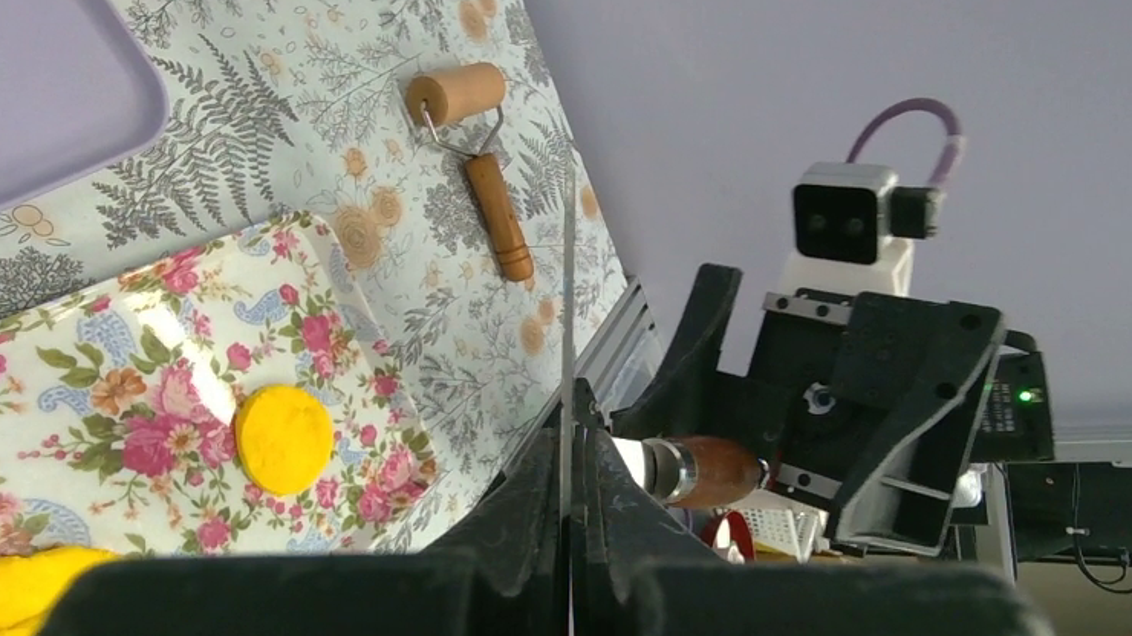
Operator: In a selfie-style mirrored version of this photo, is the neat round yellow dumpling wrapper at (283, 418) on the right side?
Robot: Yes
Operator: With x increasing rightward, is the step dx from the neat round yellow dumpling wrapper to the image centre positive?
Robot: Yes
